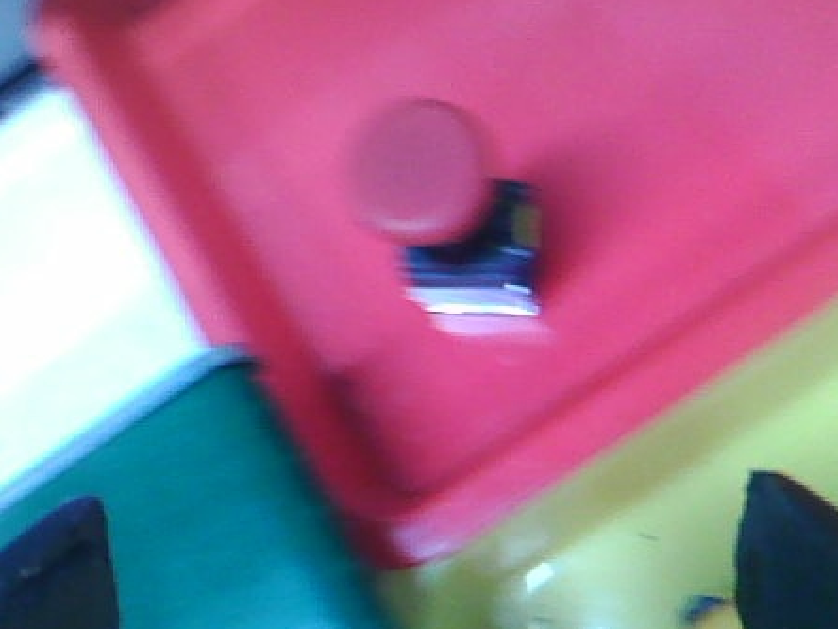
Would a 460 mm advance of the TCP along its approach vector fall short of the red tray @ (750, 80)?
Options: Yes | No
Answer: No
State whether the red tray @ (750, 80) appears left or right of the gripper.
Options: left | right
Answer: right
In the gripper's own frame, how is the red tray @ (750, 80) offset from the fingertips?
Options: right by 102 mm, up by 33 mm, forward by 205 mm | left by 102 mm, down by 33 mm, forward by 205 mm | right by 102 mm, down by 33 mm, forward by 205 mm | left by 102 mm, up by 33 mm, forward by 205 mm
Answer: right by 102 mm, up by 33 mm, forward by 205 mm
